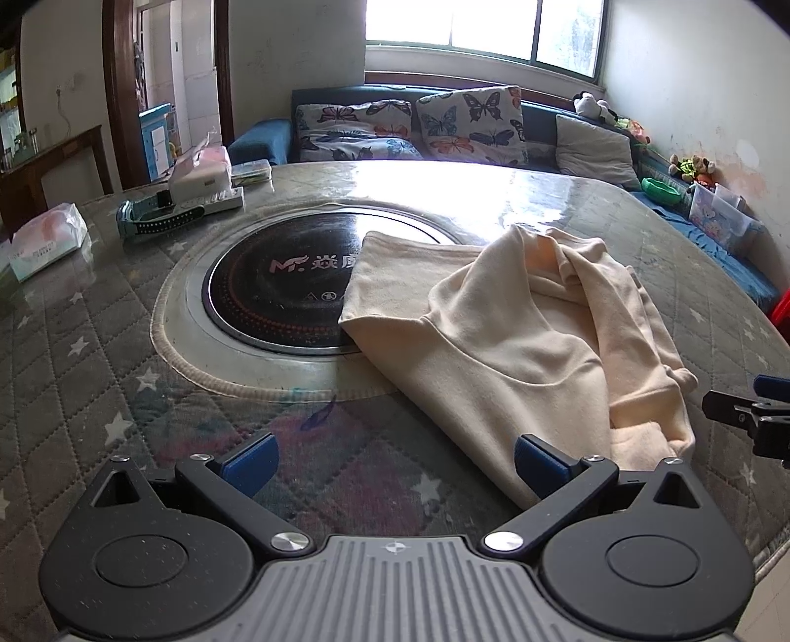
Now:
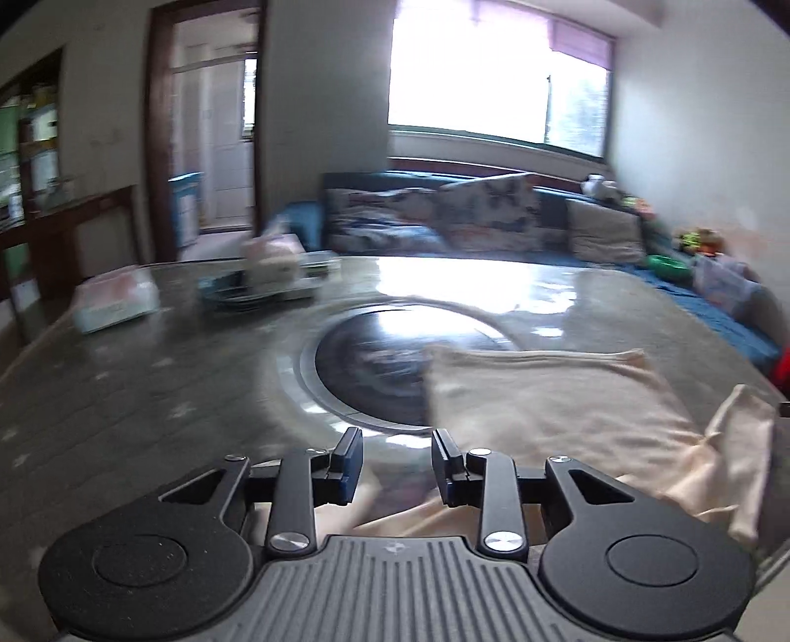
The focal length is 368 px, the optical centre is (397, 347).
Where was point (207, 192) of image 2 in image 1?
[179, 123]
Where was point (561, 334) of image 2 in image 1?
hidden
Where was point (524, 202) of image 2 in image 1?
[508, 115]
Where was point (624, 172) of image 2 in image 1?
[619, 95]
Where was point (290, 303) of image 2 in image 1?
[212, 217]
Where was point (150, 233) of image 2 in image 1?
[120, 170]
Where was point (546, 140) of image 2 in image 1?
[535, 55]
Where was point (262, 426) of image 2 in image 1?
[143, 355]
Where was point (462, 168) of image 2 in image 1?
[444, 80]
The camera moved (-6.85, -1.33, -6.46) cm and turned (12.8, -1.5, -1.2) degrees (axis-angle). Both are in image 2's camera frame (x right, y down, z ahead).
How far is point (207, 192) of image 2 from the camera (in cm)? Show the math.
Same point in image 1: (179, 123)
Lens distortion: too large to triangulate
Depth by eye ≈ 352.4 cm
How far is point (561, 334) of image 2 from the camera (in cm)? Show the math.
Same point in image 1: hidden, so can't triangulate
Depth by eye ≈ 45.4 cm
